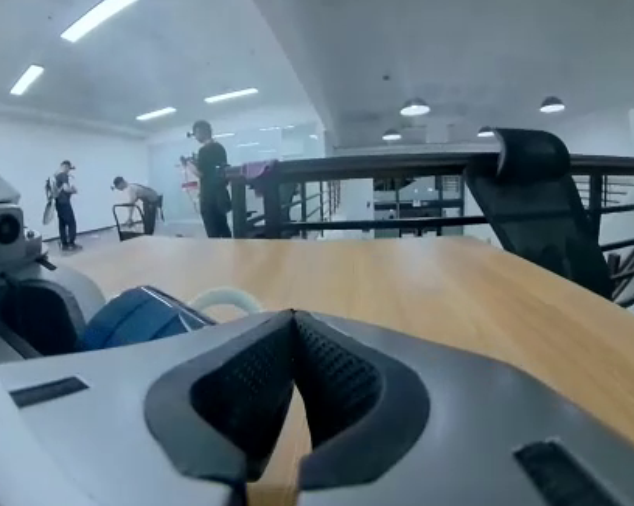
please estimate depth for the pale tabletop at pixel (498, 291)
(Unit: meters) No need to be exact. Roughly 0.35 m from the viewpoint.
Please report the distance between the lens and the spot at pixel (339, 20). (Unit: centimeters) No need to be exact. The spot at pixel (339, 20) sits about 226 cm away.
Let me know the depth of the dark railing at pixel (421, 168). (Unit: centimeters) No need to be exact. 73 cm.
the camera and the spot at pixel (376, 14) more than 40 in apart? Yep
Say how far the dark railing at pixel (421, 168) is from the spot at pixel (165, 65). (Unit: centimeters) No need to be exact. 483 cm
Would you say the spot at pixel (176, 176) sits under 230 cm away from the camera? Nope
